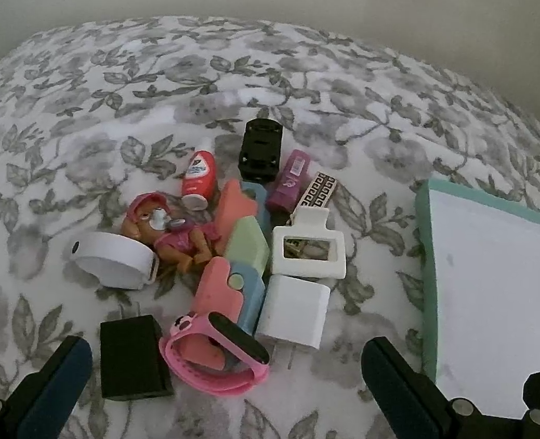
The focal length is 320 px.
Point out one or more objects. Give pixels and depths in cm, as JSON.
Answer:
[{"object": "white hair clip", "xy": [308, 250], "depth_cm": 24.4}, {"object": "pink wristband", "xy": [213, 351], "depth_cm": 18.0}, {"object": "red bottle", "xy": [199, 174], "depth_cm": 25.5}, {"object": "black toy car", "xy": [261, 151], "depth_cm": 26.5}, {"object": "floral bedspread", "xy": [18, 182], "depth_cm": 26.5}, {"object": "doll", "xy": [169, 234], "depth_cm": 21.5}]

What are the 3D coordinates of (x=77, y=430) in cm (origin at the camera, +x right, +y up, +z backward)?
(-12.7, -14.3, -15.3)

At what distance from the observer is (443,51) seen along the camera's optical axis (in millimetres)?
459

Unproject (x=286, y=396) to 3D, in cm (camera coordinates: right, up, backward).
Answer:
(1.3, -11.3, -18.5)

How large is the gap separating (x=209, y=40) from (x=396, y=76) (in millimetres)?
280

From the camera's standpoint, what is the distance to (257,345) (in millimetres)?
177

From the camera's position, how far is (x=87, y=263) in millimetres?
193

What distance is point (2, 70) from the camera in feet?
1.399

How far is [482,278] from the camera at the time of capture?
0.239 meters

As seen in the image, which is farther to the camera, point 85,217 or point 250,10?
point 250,10

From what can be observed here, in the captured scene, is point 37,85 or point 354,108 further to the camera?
point 37,85

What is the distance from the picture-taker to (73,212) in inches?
9.78

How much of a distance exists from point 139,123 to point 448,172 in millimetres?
332

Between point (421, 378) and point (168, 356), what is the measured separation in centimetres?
14.8

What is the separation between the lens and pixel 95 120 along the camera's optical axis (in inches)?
12.62

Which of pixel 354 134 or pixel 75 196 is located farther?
pixel 354 134

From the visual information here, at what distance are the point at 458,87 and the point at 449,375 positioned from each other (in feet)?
1.422

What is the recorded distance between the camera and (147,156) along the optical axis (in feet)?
0.943
